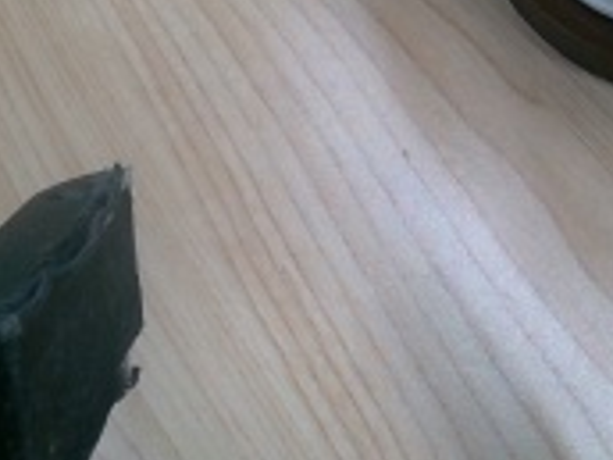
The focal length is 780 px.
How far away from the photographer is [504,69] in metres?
0.188

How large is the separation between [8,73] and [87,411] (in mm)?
156

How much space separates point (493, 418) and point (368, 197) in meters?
0.056

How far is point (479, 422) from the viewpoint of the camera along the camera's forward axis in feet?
0.511

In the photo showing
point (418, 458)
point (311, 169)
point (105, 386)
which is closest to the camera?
point (105, 386)

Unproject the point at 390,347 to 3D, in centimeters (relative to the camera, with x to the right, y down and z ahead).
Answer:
(1.8, 2.5, 16.5)

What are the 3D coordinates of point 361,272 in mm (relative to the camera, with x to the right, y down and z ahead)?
(13, 9, 173)

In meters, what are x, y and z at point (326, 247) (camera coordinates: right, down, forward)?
(0.005, 0.004, 0.176)

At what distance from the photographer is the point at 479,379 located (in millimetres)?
159

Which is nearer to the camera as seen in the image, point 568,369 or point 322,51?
point 568,369

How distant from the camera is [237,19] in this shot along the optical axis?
0.208 m

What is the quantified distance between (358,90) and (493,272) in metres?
0.058

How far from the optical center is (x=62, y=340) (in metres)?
0.075

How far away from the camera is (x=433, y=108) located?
18.6 centimetres

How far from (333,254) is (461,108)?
48 millimetres

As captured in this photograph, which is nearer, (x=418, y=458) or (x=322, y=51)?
(x=418, y=458)

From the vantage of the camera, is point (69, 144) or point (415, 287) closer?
point (415, 287)

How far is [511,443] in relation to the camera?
153mm

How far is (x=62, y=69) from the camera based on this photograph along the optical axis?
8.28 inches

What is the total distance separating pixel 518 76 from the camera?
0.611ft

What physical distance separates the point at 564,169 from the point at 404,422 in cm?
6.8

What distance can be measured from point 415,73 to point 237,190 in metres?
0.053

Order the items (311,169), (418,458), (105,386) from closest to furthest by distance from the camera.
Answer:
1. (105,386)
2. (418,458)
3. (311,169)
